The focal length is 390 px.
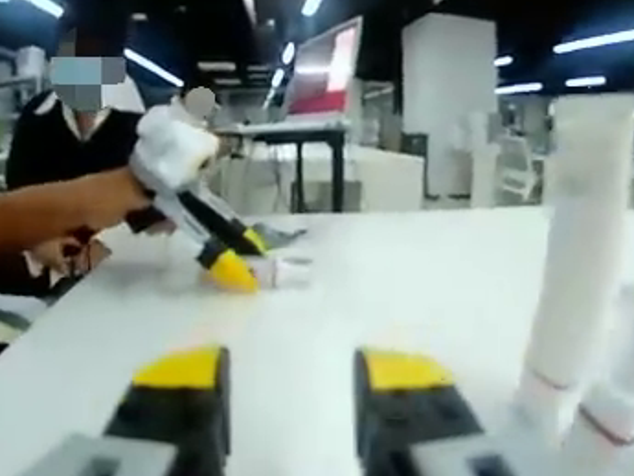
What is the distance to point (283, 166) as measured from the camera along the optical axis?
6.771ft

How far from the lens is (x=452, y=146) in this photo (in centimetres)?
473.8

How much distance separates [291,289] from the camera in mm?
428

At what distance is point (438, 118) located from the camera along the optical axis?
469.1 cm

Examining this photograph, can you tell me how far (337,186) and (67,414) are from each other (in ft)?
3.142

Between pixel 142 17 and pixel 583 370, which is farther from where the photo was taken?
pixel 142 17

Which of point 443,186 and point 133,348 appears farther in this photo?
point 443,186

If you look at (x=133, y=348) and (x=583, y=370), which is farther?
(x=133, y=348)

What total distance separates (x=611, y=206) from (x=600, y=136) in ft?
0.113

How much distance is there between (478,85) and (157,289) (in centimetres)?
528.8

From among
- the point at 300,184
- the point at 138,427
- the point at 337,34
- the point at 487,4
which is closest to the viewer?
the point at 138,427

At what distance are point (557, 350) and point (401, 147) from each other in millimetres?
5034

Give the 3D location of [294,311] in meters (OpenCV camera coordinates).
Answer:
(-0.021, 0.073, 0.376)

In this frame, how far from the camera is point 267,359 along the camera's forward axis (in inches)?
11.50

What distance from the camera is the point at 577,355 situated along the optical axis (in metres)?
0.175

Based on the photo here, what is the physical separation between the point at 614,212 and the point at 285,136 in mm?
783

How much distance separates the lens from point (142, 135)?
0.334m

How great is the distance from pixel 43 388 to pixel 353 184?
210.8 centimetres

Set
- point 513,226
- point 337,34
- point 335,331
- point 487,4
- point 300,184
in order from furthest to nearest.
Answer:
1. point 487,4
2. point 300,184
3. point 337,34
4. point 513,226
5. point 335,331

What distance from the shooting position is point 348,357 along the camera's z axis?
0.993 ft

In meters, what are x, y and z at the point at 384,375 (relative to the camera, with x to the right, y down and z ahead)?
(0.018, 0.037, 0.098)

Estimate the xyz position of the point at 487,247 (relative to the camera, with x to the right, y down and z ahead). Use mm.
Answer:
(296, 23, 625)

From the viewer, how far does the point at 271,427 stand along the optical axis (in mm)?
217
